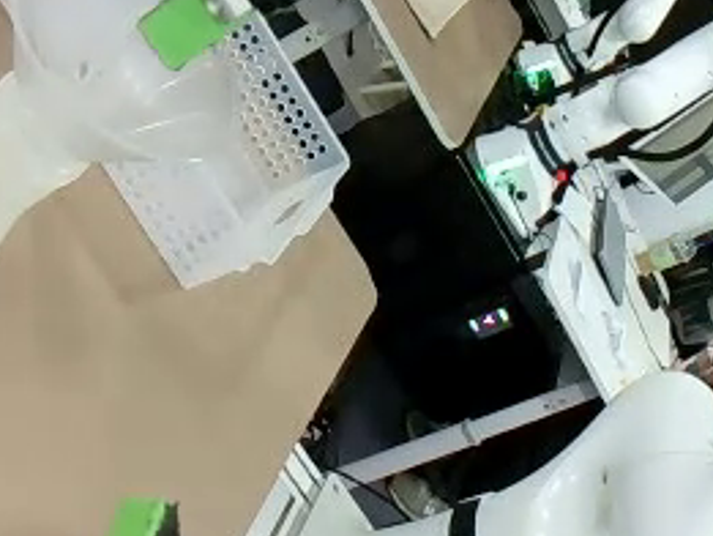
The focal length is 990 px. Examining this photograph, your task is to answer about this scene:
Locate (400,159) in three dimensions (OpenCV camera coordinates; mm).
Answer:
(89, -223, 2044)

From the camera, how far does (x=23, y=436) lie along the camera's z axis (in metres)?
0.504

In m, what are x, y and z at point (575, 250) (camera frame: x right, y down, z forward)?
(0.449, -0.036, 2.004)

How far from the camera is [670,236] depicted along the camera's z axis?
2.824 meters

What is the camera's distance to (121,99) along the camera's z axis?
0.345m

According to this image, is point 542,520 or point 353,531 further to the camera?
point 353,531

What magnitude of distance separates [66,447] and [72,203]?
166 mm

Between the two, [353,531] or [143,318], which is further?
[353,531]

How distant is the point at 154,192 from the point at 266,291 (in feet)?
0.505

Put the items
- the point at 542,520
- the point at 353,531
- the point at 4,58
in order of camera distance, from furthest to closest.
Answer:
the point at 353,531 > the point at 542,520 > the point at 4,58

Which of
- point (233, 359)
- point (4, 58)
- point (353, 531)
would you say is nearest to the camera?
point (4, 58)

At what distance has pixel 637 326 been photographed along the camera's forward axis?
2.241m

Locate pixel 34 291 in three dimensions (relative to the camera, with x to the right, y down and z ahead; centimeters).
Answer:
(-18.8, 1.4, 55.7)

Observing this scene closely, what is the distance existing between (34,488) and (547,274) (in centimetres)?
142.1

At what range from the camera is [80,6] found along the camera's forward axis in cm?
33.5

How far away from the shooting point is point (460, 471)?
2.660m

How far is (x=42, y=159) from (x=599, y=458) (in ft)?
1.829

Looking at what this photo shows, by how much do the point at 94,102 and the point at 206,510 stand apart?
13.34 inches

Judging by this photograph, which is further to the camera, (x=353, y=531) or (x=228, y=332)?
(x=353, y=531)

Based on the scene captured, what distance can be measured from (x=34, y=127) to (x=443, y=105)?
1.455 m

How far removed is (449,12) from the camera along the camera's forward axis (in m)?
2.001

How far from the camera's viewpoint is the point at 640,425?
0.759 metres

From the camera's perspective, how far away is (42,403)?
0.526 metres
